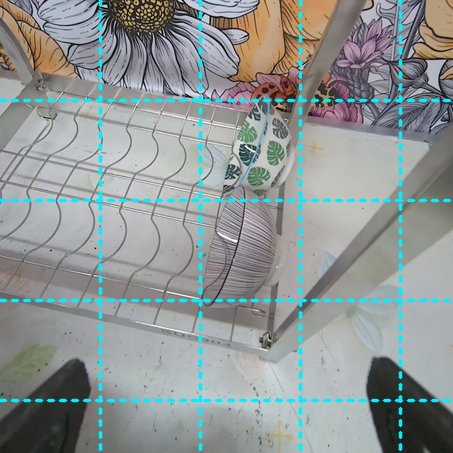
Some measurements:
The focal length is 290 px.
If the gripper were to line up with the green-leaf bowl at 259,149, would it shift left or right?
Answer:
Right.
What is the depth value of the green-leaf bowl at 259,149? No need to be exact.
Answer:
Roughly 29 cm.
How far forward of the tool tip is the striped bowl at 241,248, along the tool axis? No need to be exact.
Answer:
Roughly 13 cm.
